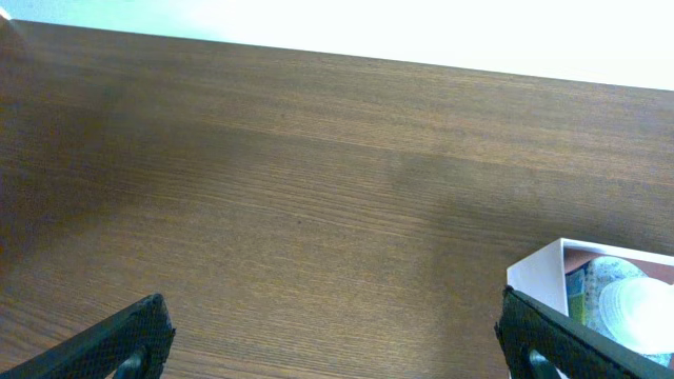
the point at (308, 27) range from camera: 0.457m
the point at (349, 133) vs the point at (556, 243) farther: The point at (349, 133)
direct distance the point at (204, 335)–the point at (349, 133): 0.267m
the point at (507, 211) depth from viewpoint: 0.367m
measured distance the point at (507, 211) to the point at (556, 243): 0.112m
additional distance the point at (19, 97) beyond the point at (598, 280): 0.233m
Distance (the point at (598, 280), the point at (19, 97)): 0.676m
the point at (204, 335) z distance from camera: 0.315m
